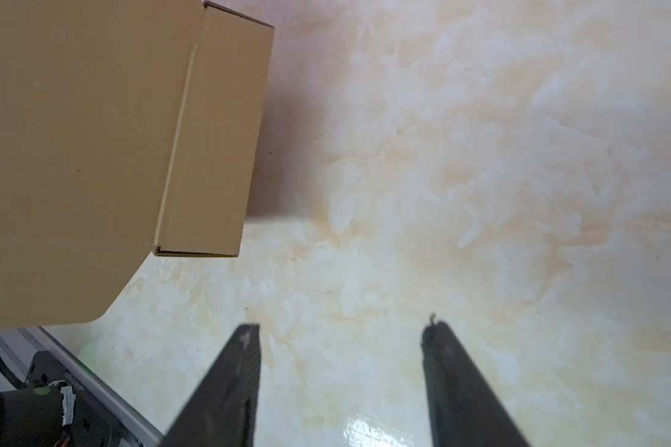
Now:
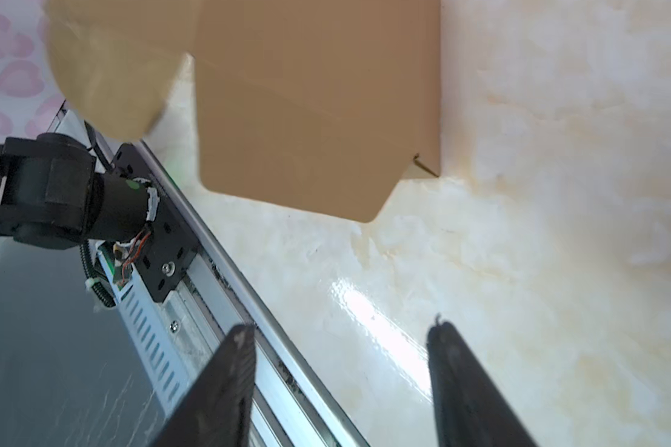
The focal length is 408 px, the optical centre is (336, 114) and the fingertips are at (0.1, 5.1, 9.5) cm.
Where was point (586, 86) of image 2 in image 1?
[389, 119]
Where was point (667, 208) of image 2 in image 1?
[468, 188]
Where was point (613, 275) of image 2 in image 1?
[452, 265]
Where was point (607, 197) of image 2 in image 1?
[428, 200]
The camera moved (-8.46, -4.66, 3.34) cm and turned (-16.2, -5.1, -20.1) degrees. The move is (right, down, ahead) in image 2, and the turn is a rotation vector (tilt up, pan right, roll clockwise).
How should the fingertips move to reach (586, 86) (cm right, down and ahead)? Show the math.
Same point in image 1: (389, 119)
Lens distortion: small
Without the rotation = (389, 119) rotated by (16.2, 5.1, 20.1) degrees = (444, 28)
Parallax in x = 444 - 586 = -142 px
Pixels from centre = 444 - 336 = 108 px
Depth = (focal length * move right - pixels from centre * move ahead) / parallax = (408 * (-8.46) - 108 * 3.34) / (-142) = (-3451.68 - 360.72) / (-142) = -3812.4 / (-142) = 26.8 cm
Right of the camera = (x - centre x) * depth / focal length = (586 - 336) * 26.8 / 408 = 16.4 cm
Down from the camera = (y - centre y) * depth / focal length = (86 - 114) * 26.8 / 408 = -1.8 cm
Offset = (right, down, depth) - fingertips = (16.4, -1.8, 26.8) - (0.1, 5.1, 9.5) = (16.3, -6.9, 17.3) cm
Is that point where the fingertips would close? no
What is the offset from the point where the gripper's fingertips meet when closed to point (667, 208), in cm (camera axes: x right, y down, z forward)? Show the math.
Same point in image 1: (468, 188)
Lens distortion: small
Without the rotation = (468, 188) rotated by (16.2, 5.1, 20.1) degrees = (491, 122)
Parallax in x = 491 - 667 = -176 px
Pixels from centre = 491 - 336 = 155 px
Depth = (focal length * move right - pixels from centre * move ahead) / parallax = (408 * (-8.46) - 155 * 3.34) / (-176) = (-3451.68 - 517.7) / (-176) = -3969.38 / (-176) = 22.6 cm
Right of the camera ≈ 18.4 cm
Down from the camera ≈ 4.9 cm
Offset = (right, down, depth) - fingertips = (18.4, 4.9, 22.6) - (0.1, 5.1, 9.5) = (18.3, -0.2, 13.1) cm
Is that point where the fingertips would close? no
